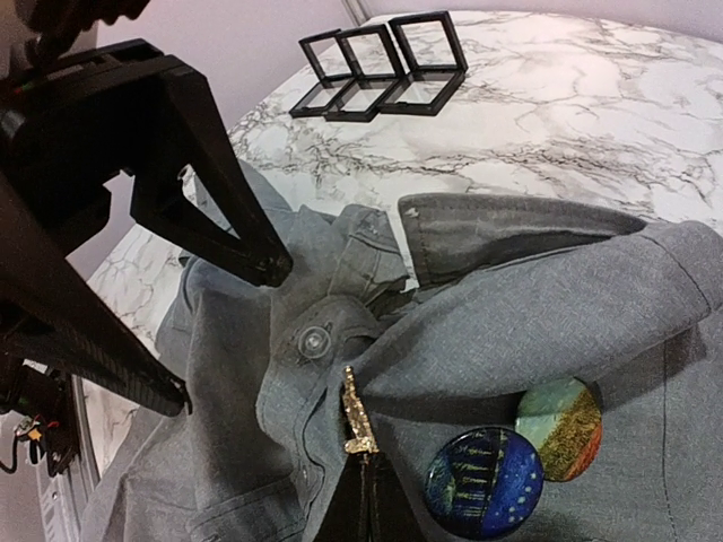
the point at (520, 95) depth from viewpoint: 30.0 cm.
the point at (442, 483) depth: 11.7 cm.
the point at (212, 478) vs the point at (147, 234) closest: The point at (212, 478).
camera depth of the point at (66, 449): 30.3 cm.
measured depth of the point at (543, 128): 26.5 cm.
the point at (190, 17) camera range: 45.7 cm.
